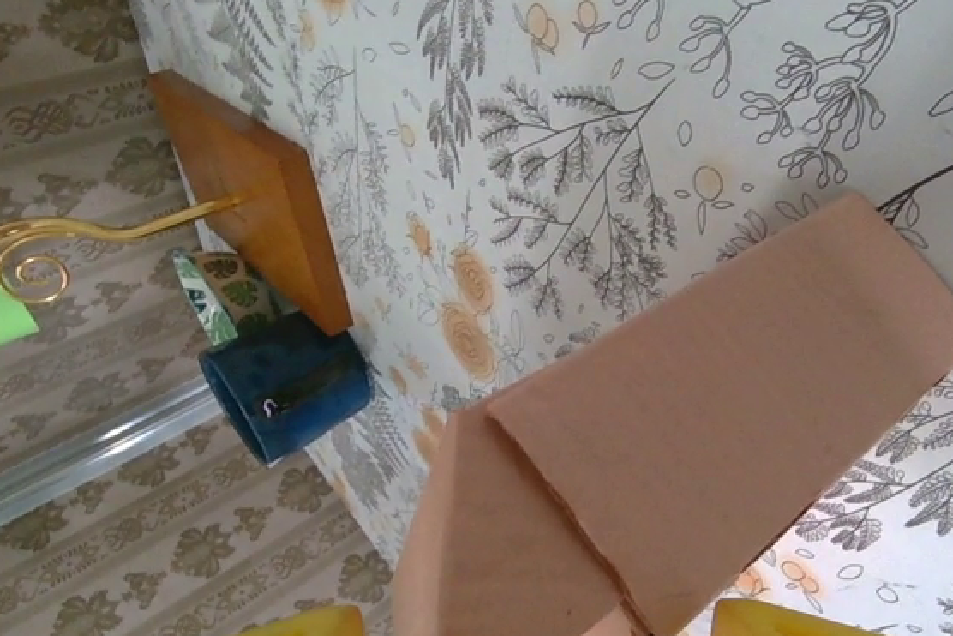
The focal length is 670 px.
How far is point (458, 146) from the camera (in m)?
0.250
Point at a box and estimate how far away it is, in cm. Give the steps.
Position in the image: (715, 434)
Endpoints: (595, 343), (729, 585)
Size in pixels = sqrt((729 - 595)^2 + (585 - 343)^2) = 277 px
Real size ≈ 4.2 cm
Depth = focal length * real size / size in pixels = 670 * 4.2 / 277 = 10.2 cm
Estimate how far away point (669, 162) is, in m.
0.178
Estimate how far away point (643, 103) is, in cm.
17.5
